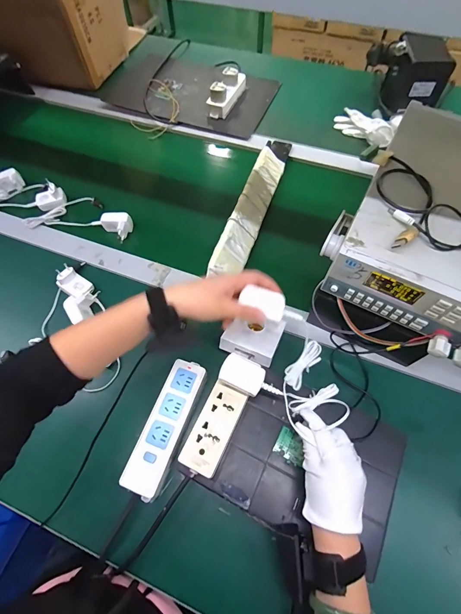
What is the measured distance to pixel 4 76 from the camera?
0.81 m

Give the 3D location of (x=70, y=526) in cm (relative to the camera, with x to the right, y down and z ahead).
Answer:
(-21.8, 30.0, 42.7)

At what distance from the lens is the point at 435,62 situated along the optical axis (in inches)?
28.15

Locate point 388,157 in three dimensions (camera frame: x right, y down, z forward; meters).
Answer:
(0.224, -0.213, 0.444)

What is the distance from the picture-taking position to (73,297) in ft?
1.80

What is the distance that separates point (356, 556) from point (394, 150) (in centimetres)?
52.5

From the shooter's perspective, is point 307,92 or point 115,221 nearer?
point 115,221

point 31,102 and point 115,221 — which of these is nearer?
point 115,221

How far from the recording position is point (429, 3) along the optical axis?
1.65 m

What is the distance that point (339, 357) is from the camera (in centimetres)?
53.1

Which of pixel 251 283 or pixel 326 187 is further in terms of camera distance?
pixel 326 187

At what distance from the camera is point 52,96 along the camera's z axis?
91.3 centimetres

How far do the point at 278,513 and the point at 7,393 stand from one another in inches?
14.07

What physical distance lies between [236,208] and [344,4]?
1.69 metres

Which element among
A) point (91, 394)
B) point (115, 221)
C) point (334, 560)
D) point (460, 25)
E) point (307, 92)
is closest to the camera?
point (334, 560)

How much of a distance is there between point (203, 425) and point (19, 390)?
228 mm

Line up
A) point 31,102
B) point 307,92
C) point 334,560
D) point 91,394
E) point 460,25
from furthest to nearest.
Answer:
1. point 460,25
2. point 307,92
3. point 31,102
4. point 91,394
5. point 334,560

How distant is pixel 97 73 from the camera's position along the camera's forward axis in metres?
0.90

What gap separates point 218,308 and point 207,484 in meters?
0.25

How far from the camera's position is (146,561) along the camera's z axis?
408 mm

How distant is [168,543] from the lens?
0.42 meters

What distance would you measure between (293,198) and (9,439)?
668 millimetres

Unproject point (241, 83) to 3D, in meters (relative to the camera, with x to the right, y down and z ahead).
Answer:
(0.030, -0.620, 0.865)
